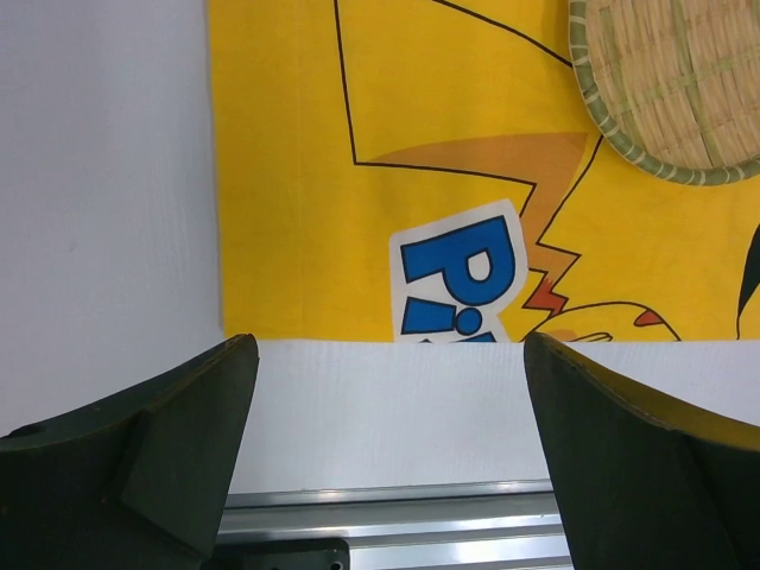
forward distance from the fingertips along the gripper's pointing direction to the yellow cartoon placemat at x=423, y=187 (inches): 5
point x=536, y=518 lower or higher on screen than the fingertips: lower
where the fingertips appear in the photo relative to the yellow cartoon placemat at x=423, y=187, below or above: below
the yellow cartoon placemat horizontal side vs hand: right
